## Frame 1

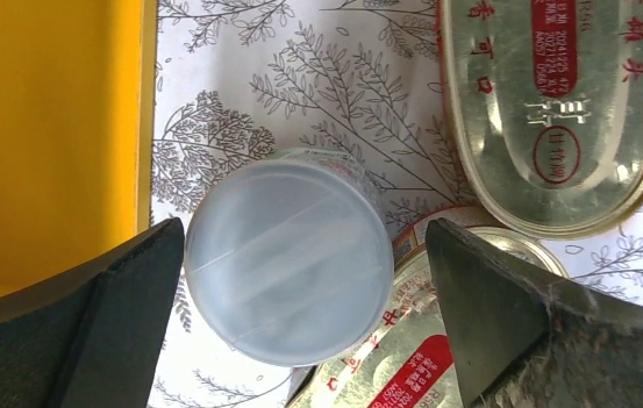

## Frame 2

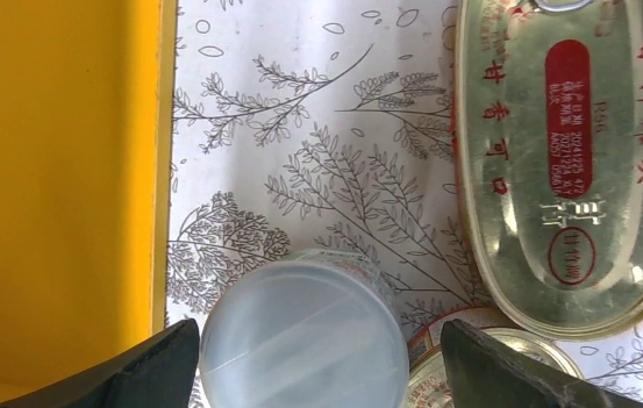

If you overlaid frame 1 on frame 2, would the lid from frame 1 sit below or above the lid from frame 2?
above
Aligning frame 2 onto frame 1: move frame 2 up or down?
up
